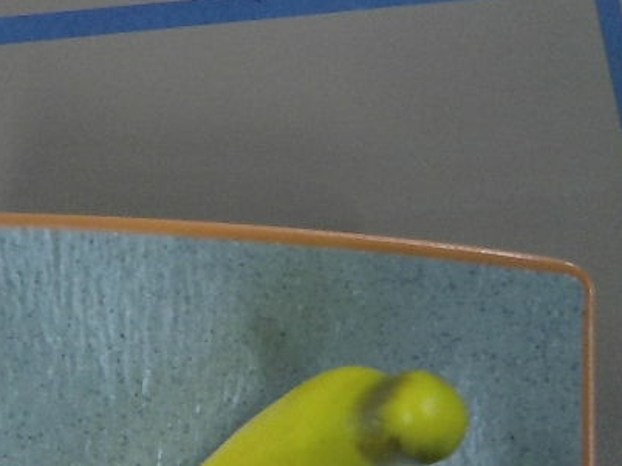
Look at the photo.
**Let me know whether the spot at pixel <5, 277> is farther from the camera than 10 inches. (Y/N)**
N

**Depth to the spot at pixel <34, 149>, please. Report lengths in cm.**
24.1 centimetres

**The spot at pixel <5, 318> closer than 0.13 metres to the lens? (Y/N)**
N

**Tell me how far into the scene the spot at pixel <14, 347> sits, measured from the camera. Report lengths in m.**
0.180 metres

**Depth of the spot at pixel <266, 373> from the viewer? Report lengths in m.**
0.195 metres

